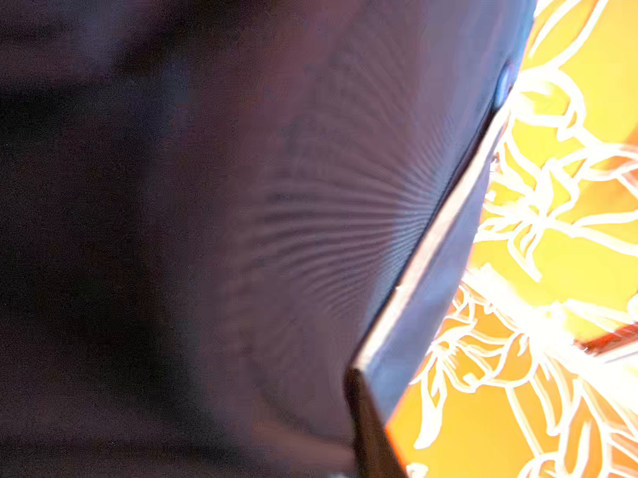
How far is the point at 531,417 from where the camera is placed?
57.2 cm

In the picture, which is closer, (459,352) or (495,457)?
(495,457)

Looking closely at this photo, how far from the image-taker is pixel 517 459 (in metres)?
0.543

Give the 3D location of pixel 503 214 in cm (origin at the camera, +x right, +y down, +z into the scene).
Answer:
(39.3, -4.9, 56.7)

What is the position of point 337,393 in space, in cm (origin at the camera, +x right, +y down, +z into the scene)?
(0.5, 4.1, 7.8)

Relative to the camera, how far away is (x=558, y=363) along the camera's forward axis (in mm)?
615

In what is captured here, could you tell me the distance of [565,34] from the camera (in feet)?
1.076

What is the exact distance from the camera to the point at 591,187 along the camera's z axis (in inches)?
16.43

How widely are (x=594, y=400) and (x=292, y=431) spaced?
0.822 m

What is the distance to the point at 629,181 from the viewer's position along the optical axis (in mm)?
380

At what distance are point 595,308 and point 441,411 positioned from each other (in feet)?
1.212

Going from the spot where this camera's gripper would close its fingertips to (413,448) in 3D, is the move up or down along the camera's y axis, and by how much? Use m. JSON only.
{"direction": "down", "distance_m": 0.369}

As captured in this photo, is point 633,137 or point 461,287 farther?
point 461,287

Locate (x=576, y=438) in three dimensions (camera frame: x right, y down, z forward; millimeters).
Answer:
(516, 374, 544)

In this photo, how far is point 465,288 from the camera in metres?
0.741

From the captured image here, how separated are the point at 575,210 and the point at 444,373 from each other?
0.415 m

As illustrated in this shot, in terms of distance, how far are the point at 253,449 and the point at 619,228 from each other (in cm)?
62.1

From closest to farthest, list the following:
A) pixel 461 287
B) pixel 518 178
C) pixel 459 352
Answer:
1. pixel 518 178
2. pixel 459 352
3. pixel 461 287

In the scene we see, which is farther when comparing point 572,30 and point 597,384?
point 597,384

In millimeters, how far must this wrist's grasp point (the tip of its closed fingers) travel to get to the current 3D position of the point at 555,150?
530

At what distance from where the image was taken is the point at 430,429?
59.2 cm

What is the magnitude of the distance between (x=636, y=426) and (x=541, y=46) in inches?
27.90

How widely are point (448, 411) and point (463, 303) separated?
0.822 ft

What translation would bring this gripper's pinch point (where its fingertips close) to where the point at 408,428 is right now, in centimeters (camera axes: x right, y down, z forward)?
(19.7, 34.2, 50.5)

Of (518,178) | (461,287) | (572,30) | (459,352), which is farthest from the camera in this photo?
(461,287)

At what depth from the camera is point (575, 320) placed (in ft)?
1.937
